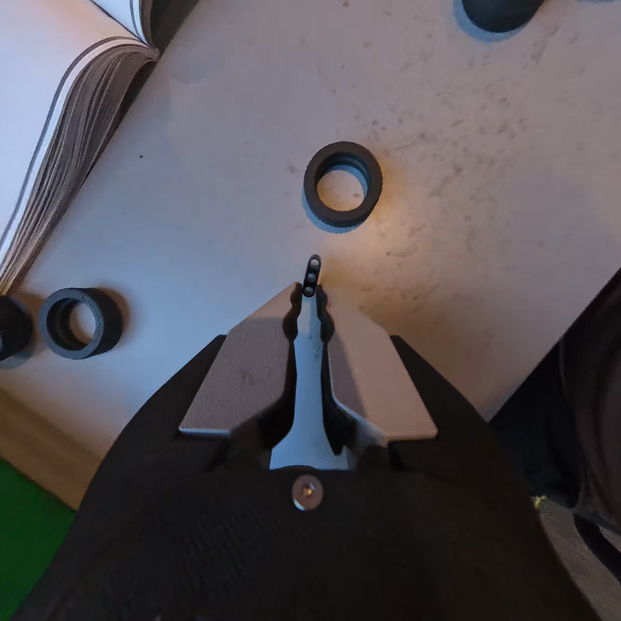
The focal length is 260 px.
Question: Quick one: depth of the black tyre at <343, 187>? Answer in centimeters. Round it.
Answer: Approx. 15 cm

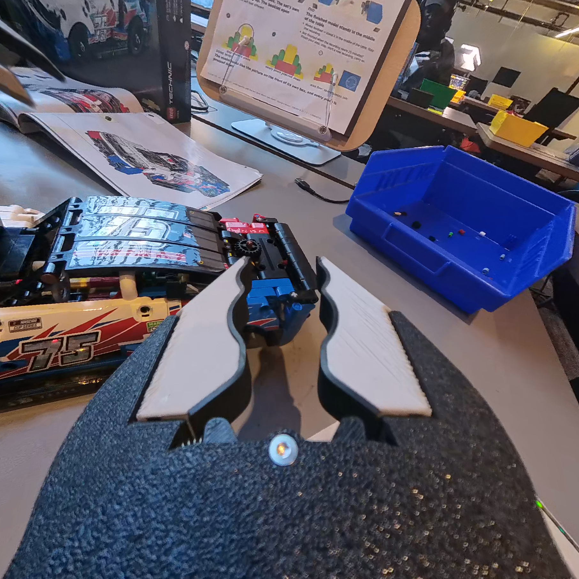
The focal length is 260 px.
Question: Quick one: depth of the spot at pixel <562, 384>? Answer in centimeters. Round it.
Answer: Approx. 26 cm

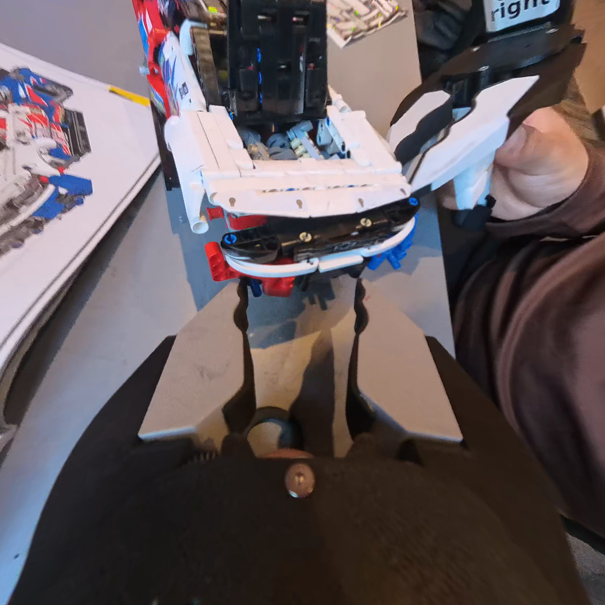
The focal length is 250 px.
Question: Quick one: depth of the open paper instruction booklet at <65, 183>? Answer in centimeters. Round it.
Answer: Approx. 17 cm

